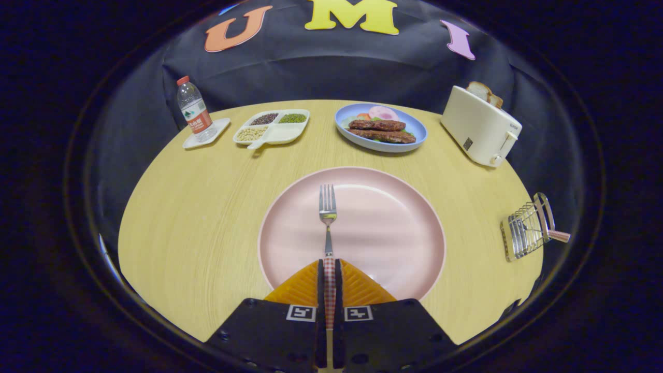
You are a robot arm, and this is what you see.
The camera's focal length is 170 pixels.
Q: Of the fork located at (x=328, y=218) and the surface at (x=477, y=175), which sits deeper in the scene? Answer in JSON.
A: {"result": "surface at (x=477, y=175)"}
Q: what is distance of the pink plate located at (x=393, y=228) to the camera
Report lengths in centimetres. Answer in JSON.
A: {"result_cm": 18.9}
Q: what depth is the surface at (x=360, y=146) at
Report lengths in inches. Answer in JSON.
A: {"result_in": 12.1}
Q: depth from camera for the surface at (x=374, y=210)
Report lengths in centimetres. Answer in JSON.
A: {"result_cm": 20.4}
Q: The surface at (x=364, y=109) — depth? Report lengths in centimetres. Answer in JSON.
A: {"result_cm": 38.1}
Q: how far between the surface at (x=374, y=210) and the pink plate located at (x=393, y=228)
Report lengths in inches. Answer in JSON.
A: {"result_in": 1.4}
